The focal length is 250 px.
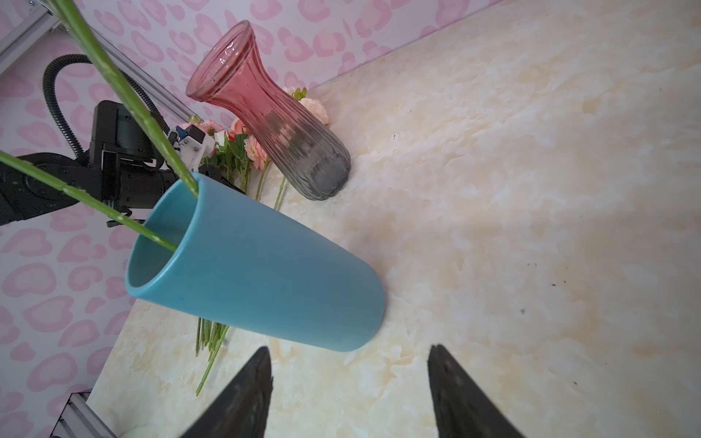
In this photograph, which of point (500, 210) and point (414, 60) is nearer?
point (500, 210)

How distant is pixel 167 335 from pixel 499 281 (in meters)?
0.568

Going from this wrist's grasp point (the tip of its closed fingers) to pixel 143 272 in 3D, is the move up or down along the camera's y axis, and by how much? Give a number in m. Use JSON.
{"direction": "up", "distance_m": 0.021}

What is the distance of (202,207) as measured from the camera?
127mm

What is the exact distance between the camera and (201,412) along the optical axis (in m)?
0.349

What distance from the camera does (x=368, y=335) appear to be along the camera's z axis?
10.07 inches

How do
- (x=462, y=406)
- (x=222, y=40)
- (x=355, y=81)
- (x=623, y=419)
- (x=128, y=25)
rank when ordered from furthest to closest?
1. (x=128, y=25)
2. (x=355, y=81)
3. (x=222, y=40)
4. (x=623, y=419)
5. (x=462, y=406)

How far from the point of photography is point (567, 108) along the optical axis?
0.873ft

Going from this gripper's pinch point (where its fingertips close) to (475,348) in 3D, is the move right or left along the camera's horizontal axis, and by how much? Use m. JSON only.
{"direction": "right", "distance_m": 0.115}

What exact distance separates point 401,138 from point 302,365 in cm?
32.2

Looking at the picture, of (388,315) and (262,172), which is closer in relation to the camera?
(388,315)

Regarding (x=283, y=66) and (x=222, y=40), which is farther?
(x=283, y=66)

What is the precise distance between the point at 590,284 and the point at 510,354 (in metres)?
0.083

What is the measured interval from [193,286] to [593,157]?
346mm

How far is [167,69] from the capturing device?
669mm

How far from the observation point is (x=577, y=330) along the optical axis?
0.192 m

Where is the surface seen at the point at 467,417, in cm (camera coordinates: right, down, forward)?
(3.1, 4.8, 6.3)

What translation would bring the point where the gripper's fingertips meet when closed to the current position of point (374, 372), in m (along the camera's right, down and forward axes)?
(0.028, 0.098, 0.160)

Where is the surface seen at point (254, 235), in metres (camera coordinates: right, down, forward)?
(-0.056, 0.009, 0.147)

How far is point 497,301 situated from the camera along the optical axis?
0.226 m

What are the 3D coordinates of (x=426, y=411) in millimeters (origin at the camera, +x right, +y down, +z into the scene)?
(70, 161, 219)

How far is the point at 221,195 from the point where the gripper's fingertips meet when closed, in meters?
0.106

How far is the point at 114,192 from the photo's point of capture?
0.312 m

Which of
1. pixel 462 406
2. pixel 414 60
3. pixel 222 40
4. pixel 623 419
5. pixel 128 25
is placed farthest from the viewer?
pixel 128 25

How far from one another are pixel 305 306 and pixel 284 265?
38 mm

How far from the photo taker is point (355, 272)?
9.18 inches

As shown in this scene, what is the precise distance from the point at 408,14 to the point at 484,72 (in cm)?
21.7
